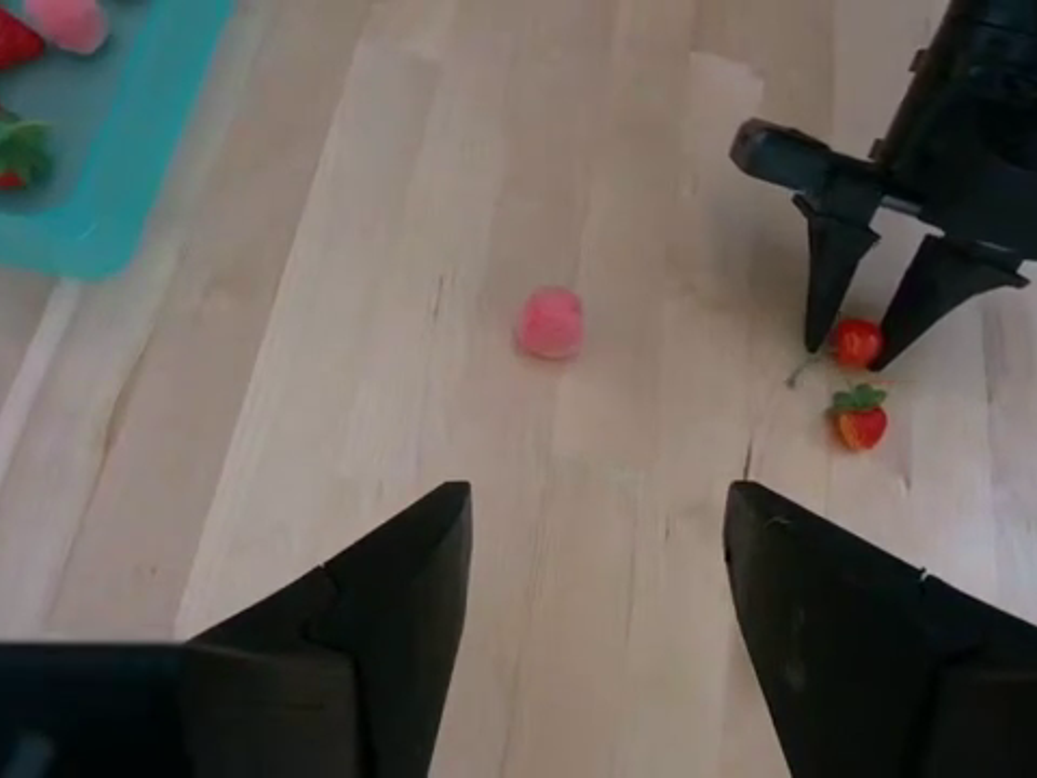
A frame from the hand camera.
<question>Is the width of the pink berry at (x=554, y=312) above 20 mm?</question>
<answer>yes</answer>
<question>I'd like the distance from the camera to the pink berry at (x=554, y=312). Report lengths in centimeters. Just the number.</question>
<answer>32.3</answer>
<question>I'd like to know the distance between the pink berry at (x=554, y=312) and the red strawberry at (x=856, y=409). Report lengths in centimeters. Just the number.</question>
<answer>16.1</answer>
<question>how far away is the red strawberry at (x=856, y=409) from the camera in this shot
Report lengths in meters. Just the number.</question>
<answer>0.349</answer>
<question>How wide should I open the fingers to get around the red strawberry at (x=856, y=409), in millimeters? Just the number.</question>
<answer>26</answer>
